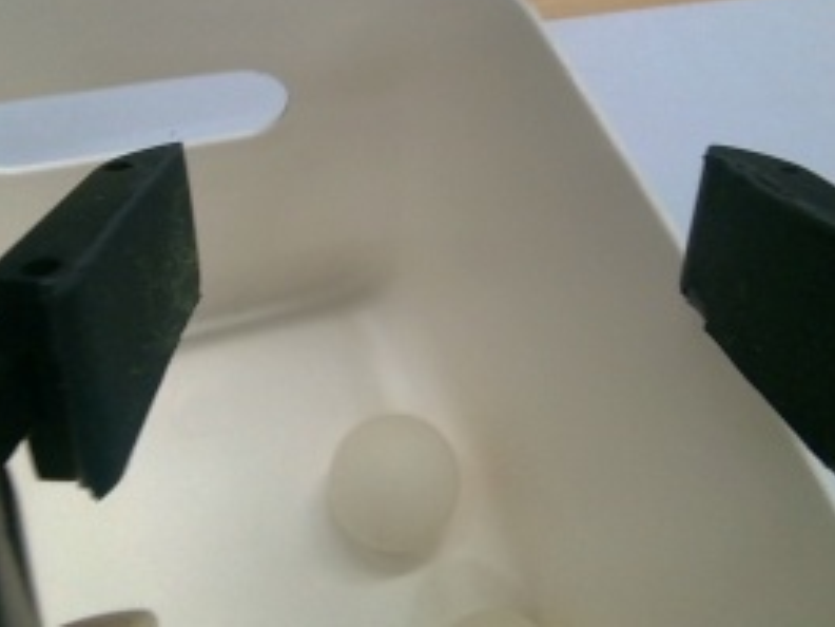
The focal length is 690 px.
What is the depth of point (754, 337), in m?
0.095
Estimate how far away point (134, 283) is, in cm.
8.7
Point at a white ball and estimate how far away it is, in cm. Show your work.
Position in the image: (396, 470)
Opposite edges: (393, 416), (393, 552)
Size in the image = 552 - 416 = 136 px
Real size ≈ 4.4 cm
Distance from the camera = focal length · real size / size in the image = 690 · 4.4 / 136 = 22.3 cm
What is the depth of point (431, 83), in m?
0.181
